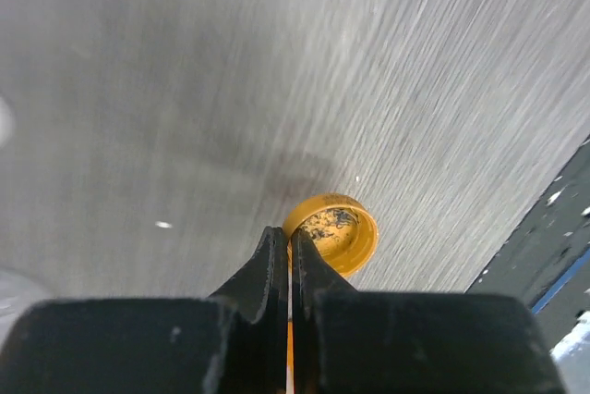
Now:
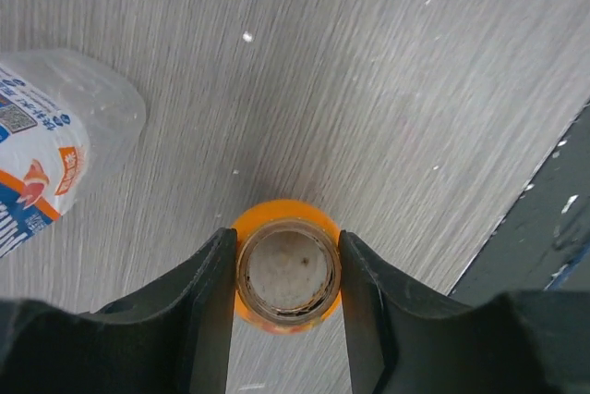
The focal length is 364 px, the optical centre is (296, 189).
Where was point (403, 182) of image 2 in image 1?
hidden
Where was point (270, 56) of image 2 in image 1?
[192, 240]
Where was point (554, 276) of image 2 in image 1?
hidden
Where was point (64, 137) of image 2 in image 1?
out of view
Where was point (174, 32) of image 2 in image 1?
[73, 229]
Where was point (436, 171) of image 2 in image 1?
hidden
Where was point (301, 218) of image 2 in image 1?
moved
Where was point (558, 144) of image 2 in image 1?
[482, 272]
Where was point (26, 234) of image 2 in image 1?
out of view
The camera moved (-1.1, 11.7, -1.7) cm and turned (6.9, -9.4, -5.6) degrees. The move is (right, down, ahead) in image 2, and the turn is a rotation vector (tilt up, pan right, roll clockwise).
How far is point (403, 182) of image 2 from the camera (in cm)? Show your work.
In image 1: hidden, so can't triangulate
Depth ~ 22.8 cm
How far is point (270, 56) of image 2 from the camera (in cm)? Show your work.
In image 1: (192, 240)
Lens distortion: small
With the camera's turn undone = (192, 240) rotated by (-6.9, 9.4, 5.6) degrees = (246, 276)
Disparity in y = 276 - 56 = 220 px
Pixels from centre = 276 - 189 = 87 px
Depth = (focal length * move down - pixels from centre * move ahead) / disparity = (364 * 11.7 - 87 * (-1.7)) / 220 = (4258.8 - (-147.9)) / 220 = 4406.7 / 220 = 20.0 cm
